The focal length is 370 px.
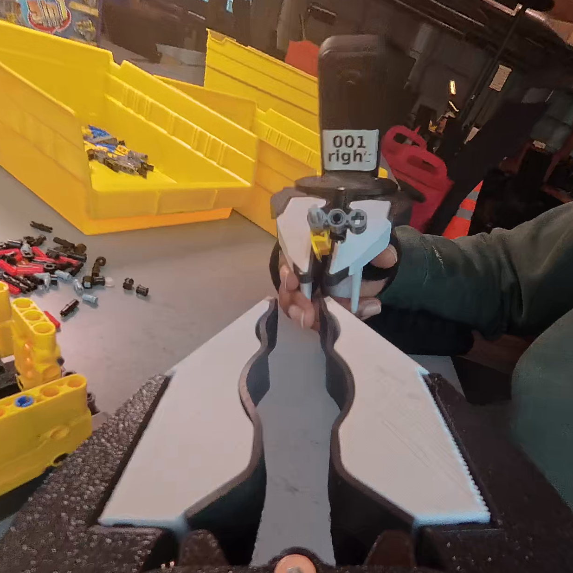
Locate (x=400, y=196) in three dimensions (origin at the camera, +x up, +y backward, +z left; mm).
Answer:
(55, -254, -76)

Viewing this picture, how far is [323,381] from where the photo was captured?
0.956ft

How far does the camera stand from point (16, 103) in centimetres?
34.8

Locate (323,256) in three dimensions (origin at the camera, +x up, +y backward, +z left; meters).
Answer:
(0.012, -0.190, -0.020)

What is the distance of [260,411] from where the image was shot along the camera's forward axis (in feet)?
0.80

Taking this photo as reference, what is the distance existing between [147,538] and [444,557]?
1.87 inches

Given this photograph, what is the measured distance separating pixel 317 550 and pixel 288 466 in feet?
0.16

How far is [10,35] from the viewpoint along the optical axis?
19.03 inches

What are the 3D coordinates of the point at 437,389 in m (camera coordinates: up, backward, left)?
(-0.026, -0.087, -0.037)

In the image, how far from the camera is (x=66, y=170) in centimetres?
33.7

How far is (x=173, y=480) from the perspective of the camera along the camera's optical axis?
6.6cm

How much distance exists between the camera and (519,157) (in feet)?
11.91

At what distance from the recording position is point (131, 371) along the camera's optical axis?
0.24 meters

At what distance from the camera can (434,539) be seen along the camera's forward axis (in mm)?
54
